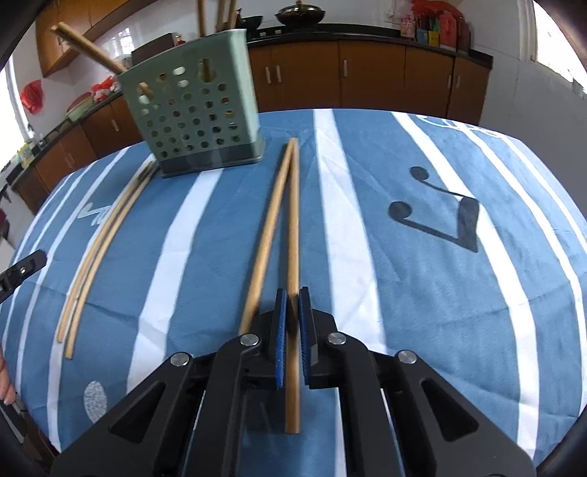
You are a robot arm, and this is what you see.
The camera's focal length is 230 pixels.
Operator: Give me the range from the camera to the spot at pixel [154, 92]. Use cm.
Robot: 15.5 centimeters
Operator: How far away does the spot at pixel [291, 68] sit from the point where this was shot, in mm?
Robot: 1016 millimeters
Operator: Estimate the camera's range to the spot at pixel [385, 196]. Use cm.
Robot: 18.1 centimeters
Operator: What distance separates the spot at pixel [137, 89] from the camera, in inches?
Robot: 5.8 inches
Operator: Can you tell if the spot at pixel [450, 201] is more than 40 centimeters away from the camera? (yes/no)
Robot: no
